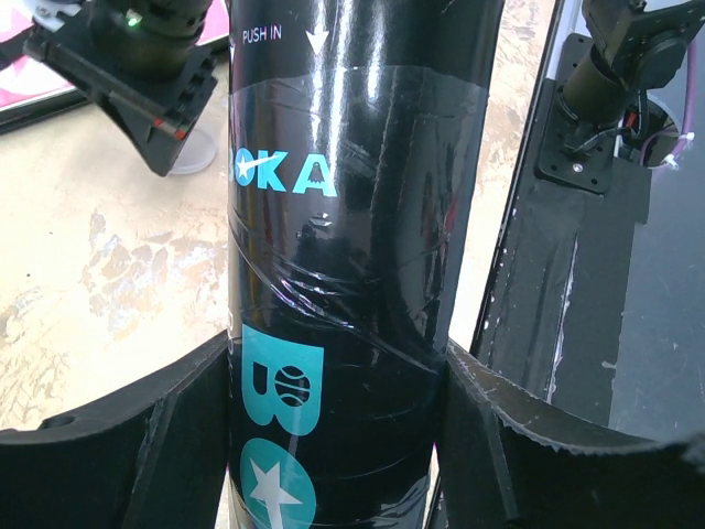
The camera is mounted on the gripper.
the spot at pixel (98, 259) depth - 34.9 centimeters
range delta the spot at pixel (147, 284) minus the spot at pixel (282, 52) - 26.7 centimeters
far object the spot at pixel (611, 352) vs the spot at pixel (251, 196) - the spot at pixel (611, 352)
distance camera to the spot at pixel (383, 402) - 9.5 centimeters
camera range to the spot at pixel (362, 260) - 8.5 centimeters
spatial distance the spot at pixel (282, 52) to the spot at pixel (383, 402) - 7.4 centimeters
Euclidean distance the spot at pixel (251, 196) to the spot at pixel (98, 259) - 32.3 centimeters
